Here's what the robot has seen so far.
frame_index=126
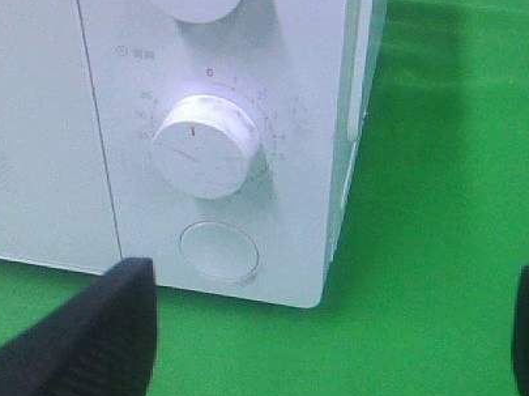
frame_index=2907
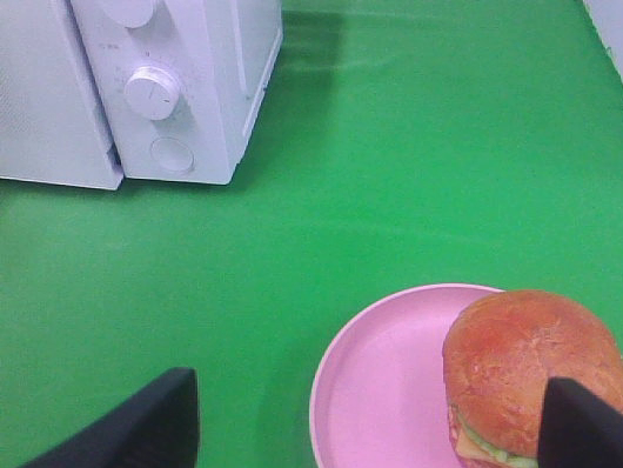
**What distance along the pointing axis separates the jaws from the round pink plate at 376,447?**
Roughly 20.1 cm

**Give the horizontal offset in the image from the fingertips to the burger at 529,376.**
Right 8.3 cm

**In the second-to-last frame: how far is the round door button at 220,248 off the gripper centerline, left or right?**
Left 5.0 cm

